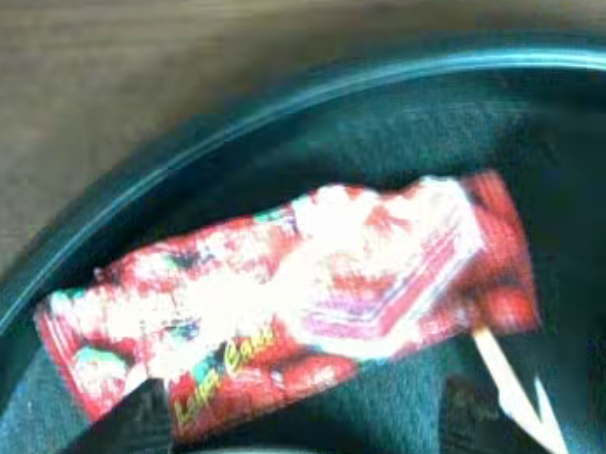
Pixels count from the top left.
Prompt: How long would a straight line from the spot at pixel 599,144 to the spot at pixel 535,241 be (millimeters)? Leave out the unit.
Response: 35

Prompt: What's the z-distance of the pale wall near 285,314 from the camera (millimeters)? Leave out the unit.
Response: No pale wall in view.

Prompt: Looking at this photo, what's the depth of the crumpled red-and-white wrapper near 294,304 (millimeters)? Leave out the unit.
Response: 155

